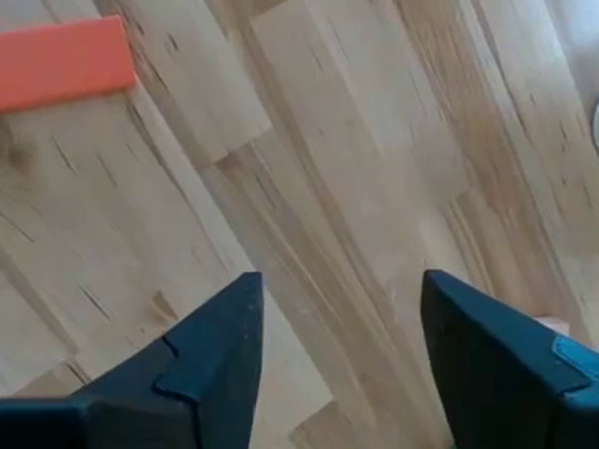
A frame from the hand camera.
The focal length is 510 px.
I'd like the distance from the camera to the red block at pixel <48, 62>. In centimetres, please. 20.4 cm
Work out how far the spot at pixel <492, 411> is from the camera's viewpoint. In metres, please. 0.077 m
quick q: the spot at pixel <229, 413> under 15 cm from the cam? Yes
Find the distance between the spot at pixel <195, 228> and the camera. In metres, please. 0.248 m
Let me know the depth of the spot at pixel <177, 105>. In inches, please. 9.3 in
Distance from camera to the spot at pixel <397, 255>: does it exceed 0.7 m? No
